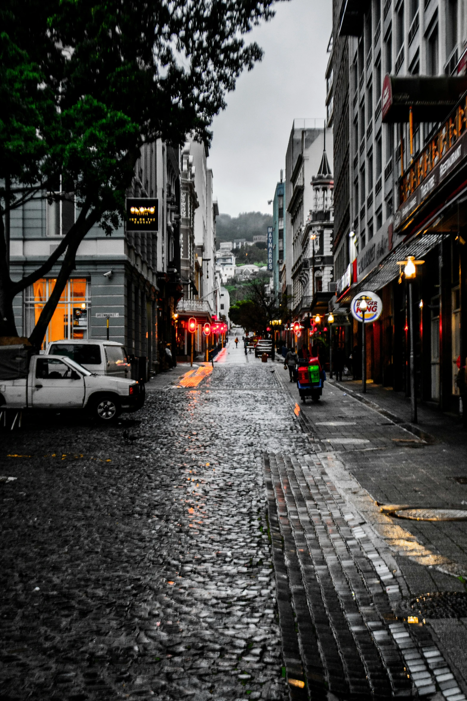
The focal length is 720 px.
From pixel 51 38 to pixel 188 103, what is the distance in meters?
3.59

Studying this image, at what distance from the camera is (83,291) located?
3034cm

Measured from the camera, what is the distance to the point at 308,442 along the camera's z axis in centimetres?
1298

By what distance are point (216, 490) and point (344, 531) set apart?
7.41 ft

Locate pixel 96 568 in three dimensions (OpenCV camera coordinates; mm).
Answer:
(-1027, 1633, 5410)

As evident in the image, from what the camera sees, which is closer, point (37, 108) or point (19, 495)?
point (19, 495)

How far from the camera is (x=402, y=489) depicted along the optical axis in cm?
840

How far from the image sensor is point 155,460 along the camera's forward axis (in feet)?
35.4

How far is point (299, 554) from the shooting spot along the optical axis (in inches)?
231

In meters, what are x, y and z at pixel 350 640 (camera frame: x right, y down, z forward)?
(0.65, 1.61, 4.01)

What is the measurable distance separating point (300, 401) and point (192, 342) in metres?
36.8

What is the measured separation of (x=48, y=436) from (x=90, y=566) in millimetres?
8815

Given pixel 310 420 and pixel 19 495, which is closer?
pixel 19 495

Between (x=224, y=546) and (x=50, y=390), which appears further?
(x=50, y=390)

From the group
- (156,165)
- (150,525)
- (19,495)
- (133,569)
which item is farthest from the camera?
(156,165)

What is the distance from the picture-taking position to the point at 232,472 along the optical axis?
9.77 meters

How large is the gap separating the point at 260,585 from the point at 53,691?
1.92m

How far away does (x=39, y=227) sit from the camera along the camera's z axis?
2978 centimetres

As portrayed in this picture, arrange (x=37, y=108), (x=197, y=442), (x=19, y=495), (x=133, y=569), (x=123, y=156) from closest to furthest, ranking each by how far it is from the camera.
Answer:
(x=133, y=569)
(x=19, y=495)
(x=197, y=442)
(x=37, y=108)
(x=123, y=156)

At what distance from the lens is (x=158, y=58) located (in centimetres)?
1761

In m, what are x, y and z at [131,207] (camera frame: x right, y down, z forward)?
(-3.85, -5.38, 27.25)

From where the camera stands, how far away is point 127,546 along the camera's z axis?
6051 millimetres

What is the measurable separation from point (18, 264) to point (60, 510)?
2377 cm
